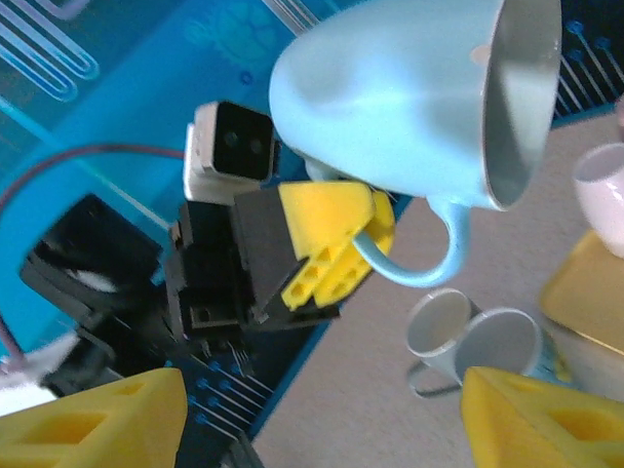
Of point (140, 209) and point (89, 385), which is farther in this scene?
point (140, 209)

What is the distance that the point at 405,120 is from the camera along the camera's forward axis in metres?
0.133

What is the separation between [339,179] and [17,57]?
71.0 centimetres

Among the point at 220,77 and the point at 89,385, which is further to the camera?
the point at 220,77

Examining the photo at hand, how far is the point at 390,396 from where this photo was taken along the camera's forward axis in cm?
53.9

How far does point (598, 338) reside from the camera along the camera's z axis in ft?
1.228

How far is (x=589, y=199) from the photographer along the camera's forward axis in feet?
1.251

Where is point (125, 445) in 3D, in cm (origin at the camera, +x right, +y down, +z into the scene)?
(-3.1, 3.6, 6.7)

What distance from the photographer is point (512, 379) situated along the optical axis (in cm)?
8.1

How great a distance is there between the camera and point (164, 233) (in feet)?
2.386

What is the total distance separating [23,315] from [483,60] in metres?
0.755

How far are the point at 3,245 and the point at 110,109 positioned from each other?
279 millimetres

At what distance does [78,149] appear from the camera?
0.675m

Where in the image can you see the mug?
[387,102]

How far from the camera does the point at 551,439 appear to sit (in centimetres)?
6.0

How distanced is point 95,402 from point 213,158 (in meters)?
0.163

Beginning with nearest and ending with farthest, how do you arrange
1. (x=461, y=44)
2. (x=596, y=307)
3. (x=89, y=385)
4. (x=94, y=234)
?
(x=461, y=44)
(x=94, y=234)
(x=89, y=385)
(x=596, y=307)

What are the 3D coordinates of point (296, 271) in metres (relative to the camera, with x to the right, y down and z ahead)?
(-0.007, 0.016, 0.168)
